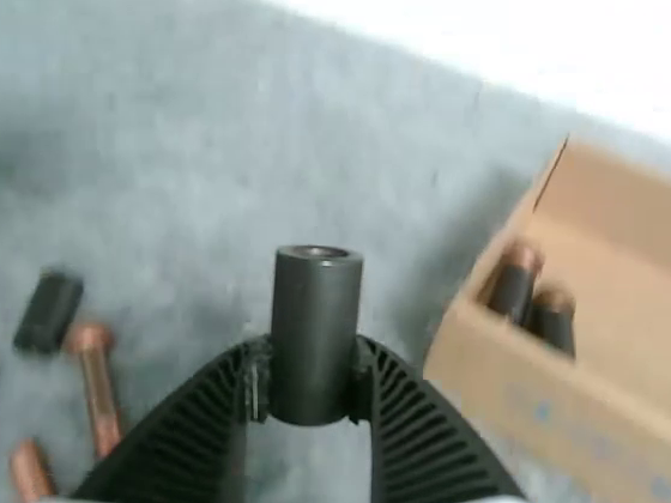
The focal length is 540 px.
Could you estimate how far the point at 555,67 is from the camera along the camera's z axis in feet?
1.340

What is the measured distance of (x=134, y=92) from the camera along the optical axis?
351mm

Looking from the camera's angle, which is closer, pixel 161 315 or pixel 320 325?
pixel 320 325

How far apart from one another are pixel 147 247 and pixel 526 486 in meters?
0.193

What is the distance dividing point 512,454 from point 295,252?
14.2 centimetres

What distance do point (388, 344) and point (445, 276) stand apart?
54mm

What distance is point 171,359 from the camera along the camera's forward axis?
0.220m

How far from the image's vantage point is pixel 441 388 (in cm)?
21.9

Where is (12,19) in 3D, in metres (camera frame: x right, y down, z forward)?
(-0.237, -0.170, 0.398)

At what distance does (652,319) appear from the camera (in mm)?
268

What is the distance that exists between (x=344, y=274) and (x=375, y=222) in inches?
7.11

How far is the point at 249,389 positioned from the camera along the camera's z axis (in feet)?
0.364

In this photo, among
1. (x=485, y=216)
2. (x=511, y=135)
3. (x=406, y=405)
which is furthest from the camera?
(x=511, y=135)

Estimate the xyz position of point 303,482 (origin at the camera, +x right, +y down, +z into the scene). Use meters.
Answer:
(-0.011, 0.082, 0.193)

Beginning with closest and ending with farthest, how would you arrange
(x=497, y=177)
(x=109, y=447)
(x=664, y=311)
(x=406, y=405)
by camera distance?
1. (x=406, y=405)
2. (x=109, y=447)
3. (x=664, y=311)
4. (x=497, y=177)

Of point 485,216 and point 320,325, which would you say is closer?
point 320,325

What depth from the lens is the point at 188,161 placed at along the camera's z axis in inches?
12.21

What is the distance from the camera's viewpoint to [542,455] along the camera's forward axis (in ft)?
0.674

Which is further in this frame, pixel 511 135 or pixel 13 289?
pixel 511 135

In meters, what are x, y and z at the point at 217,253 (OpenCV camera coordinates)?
(-0.057, 0.001, 0.263)

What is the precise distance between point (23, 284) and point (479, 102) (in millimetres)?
317

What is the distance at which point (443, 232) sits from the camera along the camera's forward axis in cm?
29.5

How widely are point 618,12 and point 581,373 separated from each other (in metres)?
0.302
